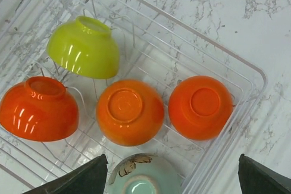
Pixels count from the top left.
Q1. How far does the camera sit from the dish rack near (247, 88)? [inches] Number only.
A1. 17.1

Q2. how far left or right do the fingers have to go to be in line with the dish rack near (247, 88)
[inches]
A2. right 5.5

